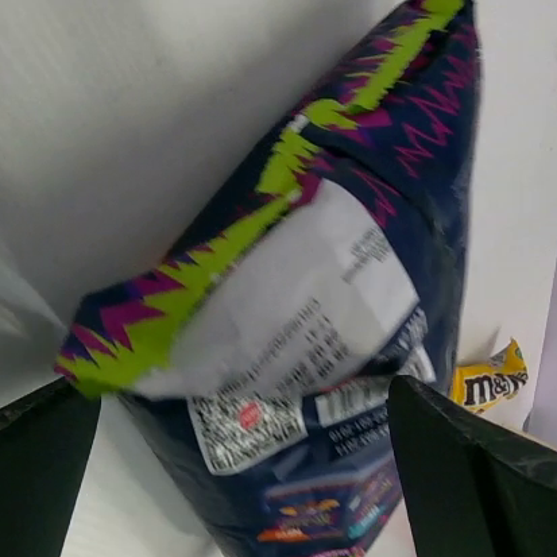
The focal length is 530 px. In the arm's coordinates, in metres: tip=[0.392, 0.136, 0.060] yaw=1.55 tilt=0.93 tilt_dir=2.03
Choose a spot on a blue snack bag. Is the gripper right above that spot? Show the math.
Blue snack bag: pixel (310, 335)
Where the gripper would land: (240, 385)
Error right in the image ≈ 0.003 m
Error up in the image ≈ 0.023 m
Image right, in the arm's axes = (cos(yaw), sin(yaw)) = (cos(1.55), sin(1.55)) = (0.021, 1.000)
Image up, in the arm's axes = (-sin(yaw), cos(yaw)) = (-1.000, 0.021)
Move = error right × image right + error up × image up = 0.003 × (0.021, 1.000) + 0.023 × (-1.000, 0.021) = (-0.023, 0.003) m
Goal = tip + move = (0.392, 0.136) + (-0.023, 0.003) = (0.369, 0.139) m
Distance to move = √((-0.023)² + 0.003²) = 0.023 m
Lined up (within 0.02 m)? 0.023 ≥ 0.02, so no
